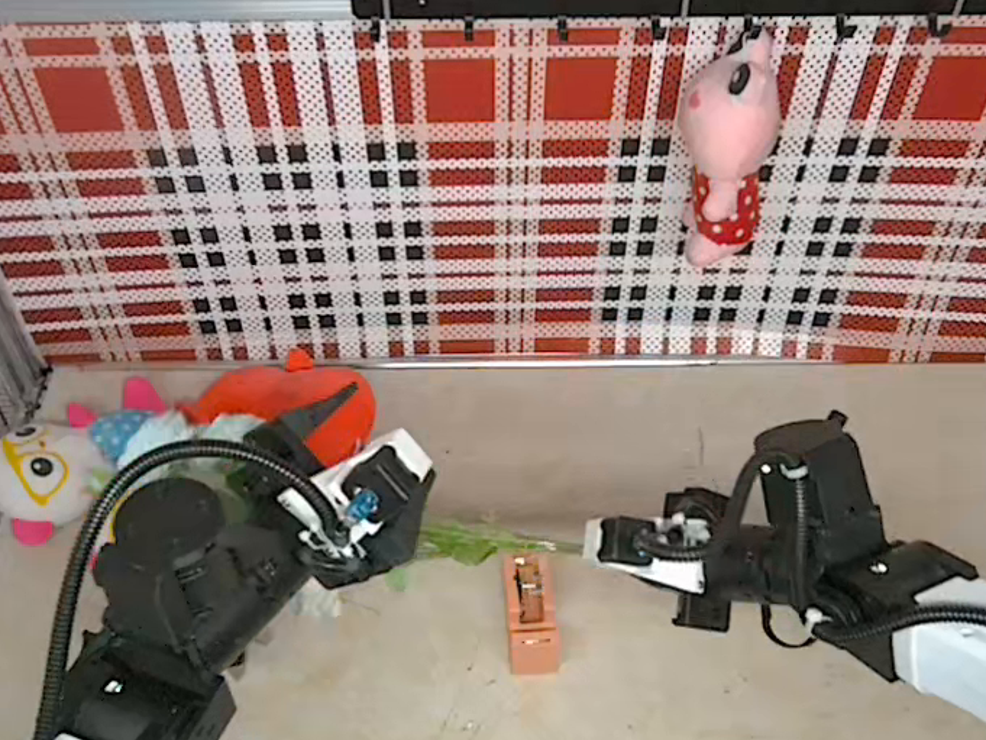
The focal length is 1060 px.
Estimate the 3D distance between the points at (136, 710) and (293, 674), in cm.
42.9
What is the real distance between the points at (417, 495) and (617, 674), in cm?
37.1
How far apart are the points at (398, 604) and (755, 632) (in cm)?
38.0
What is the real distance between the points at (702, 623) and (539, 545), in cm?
13.6
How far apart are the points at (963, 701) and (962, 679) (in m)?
0.03
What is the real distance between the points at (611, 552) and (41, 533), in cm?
58.7
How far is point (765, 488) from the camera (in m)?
0.70
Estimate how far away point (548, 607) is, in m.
0.97
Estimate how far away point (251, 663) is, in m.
0.89
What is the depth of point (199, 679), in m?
0.58
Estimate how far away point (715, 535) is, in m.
0.76
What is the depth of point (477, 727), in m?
0.95
